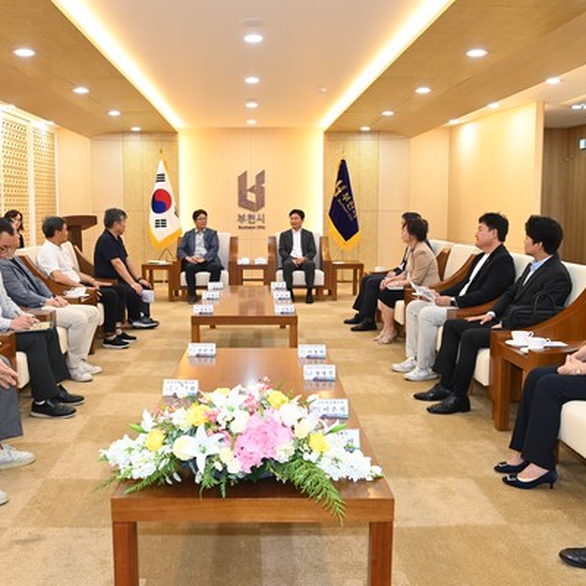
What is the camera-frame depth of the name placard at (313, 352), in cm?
342.7
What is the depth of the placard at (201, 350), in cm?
344.2
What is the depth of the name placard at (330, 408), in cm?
246.2
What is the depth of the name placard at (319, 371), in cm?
273.6
